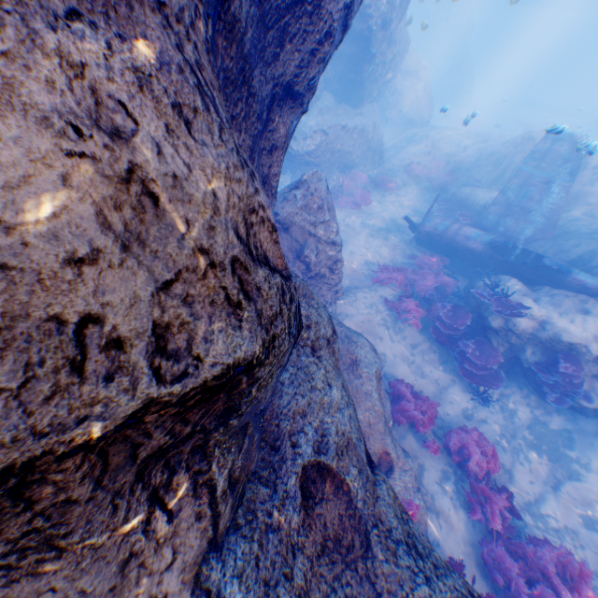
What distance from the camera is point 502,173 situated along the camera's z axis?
52.6 feet

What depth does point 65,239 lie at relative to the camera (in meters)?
1.20

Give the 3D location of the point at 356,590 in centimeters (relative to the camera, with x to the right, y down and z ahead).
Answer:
(47, 238, 244)

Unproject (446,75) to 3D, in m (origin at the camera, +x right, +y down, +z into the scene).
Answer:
(21.64, -32.91, 43.97)

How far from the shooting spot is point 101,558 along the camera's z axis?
1.69m

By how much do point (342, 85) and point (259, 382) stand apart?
20114 mm

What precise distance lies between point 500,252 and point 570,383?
193 inches

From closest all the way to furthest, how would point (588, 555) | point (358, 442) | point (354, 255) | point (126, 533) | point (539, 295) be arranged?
point (126, 533), point (358, 442), point (588, 555), point (539, 295), point (354, 255)

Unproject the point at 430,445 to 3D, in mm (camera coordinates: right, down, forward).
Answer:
(3169, 3530, 7219)

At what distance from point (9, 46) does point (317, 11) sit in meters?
4.50

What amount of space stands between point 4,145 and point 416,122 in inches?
1143

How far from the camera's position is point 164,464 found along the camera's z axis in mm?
1902

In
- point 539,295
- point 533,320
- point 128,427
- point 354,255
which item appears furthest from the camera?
point 354,255

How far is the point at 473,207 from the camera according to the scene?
1462 cm

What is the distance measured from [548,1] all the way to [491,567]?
7212 cm

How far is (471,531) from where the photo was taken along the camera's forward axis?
6129 millimetres

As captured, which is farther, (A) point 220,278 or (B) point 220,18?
(B) point 220,18

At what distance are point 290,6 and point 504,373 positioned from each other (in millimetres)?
10772

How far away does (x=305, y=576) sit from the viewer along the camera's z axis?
2283 mm

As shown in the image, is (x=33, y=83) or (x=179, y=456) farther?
(x=179, y=456)

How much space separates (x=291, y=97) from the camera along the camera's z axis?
15.9 ft

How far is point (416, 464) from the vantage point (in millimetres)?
6852
